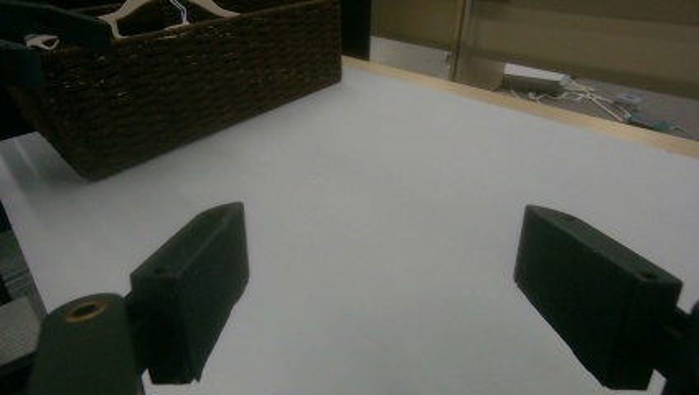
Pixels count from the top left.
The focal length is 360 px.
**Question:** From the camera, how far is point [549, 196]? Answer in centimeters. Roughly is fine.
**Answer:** 32

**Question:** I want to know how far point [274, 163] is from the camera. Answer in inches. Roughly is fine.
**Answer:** 15

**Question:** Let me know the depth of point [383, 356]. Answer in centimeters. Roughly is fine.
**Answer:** 21

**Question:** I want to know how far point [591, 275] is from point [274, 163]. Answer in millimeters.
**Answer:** 334

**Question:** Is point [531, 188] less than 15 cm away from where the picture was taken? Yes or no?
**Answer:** No.

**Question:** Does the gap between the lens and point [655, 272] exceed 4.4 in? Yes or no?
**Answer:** No.

